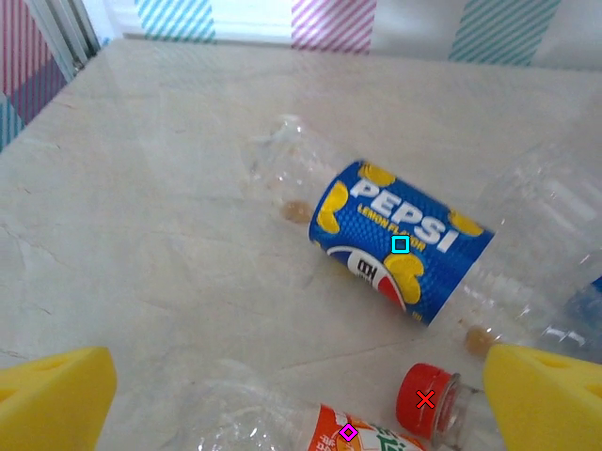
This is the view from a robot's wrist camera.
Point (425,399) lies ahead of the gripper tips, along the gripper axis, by 4 centimetres.
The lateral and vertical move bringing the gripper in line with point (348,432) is 2 centimetres to the right and 4 centimetres down.
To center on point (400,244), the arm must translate right.
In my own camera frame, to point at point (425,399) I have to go down.
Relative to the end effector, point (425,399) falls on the right.
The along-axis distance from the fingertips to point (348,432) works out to 1 centimetre.
